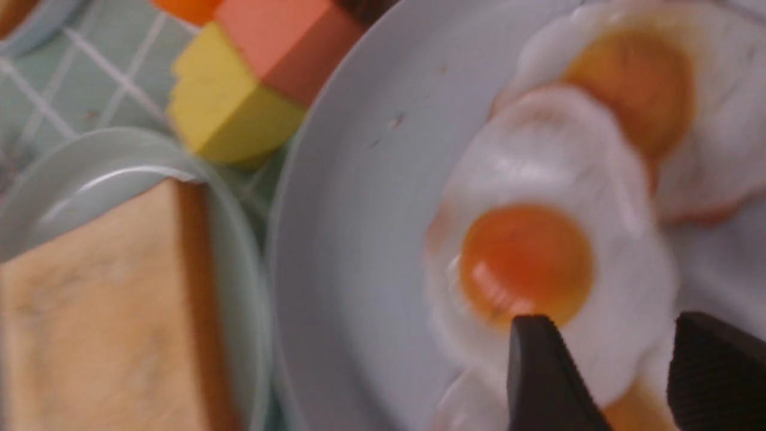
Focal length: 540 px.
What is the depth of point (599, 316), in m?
0.147
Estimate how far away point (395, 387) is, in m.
0.189
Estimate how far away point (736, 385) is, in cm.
8.5
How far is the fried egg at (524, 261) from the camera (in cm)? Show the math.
True span ≈ 7.0 cm
Opposite edges: (426, 291), (655, 222)
Span in pixels = √((655 − 426)² + (291 − 222)²) = 239 px
Depth = focal length × true span / span in pixels = 540 × 7.0 / 239 = 15.8 cm
